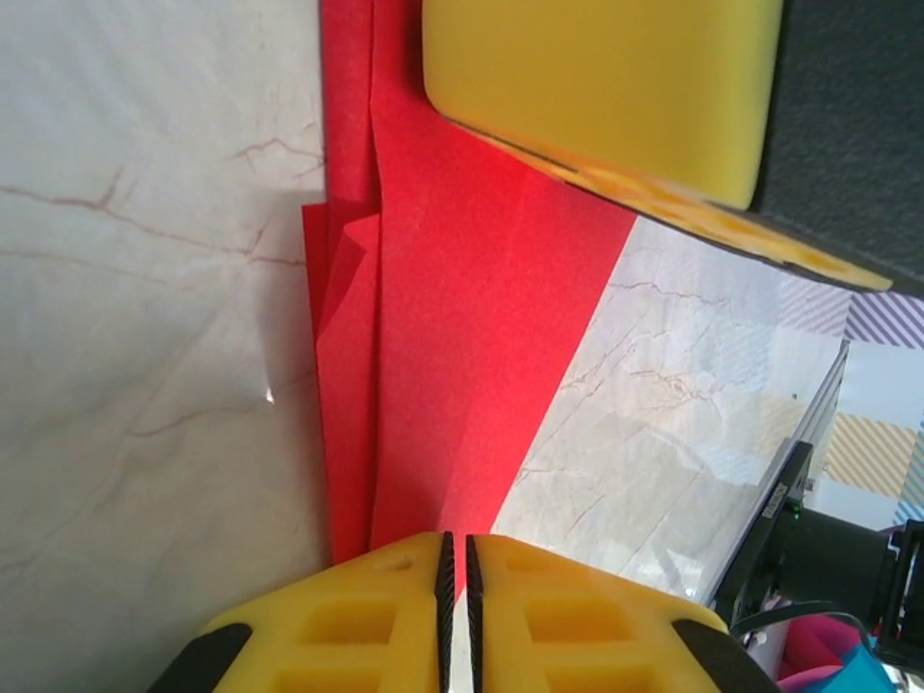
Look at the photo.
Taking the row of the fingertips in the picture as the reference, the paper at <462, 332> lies above it.
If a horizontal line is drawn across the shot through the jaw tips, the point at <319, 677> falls below it.
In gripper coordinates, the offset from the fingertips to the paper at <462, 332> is 0 centimeters to the right, 4 centimeters up and 1 centimeter forward.
